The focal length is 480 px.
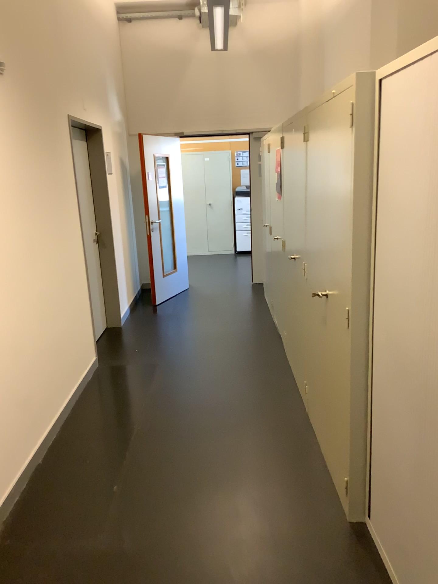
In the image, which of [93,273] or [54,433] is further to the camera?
[93,273]

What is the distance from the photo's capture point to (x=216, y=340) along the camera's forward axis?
464cm

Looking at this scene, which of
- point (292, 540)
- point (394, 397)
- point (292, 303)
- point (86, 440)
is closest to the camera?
point (394, 397)

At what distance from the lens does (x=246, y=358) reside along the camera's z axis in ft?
13.7

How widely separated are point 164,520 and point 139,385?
153 cm

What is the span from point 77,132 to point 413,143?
3409 millimetres

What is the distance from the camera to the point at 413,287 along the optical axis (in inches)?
59.1

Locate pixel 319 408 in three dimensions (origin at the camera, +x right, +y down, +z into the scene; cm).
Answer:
(54, 66, 260)

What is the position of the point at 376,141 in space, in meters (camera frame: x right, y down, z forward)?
(0.56, -0.51, 1.70)

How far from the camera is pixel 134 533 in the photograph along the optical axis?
7.17ft

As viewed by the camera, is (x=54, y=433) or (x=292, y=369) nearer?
(x=54, y=433)

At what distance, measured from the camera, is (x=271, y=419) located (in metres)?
3.13

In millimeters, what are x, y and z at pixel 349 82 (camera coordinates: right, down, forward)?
(509, -791, 1881)

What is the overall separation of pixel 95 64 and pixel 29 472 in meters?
3.64

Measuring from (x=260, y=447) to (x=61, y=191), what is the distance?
213 centimetres

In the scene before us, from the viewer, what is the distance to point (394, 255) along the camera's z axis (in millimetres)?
1601

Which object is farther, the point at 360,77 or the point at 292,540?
the point at 292,540

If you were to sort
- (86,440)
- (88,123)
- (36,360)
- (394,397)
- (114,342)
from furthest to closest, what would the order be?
(114,342)
(88,123)
(86,440)
(36,360)
(394,397)

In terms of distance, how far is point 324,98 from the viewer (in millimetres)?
2205

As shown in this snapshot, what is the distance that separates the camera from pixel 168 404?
3404 mm

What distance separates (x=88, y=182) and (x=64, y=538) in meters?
3.24

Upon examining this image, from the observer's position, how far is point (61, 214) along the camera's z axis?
331cm

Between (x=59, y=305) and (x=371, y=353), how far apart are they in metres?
2.12
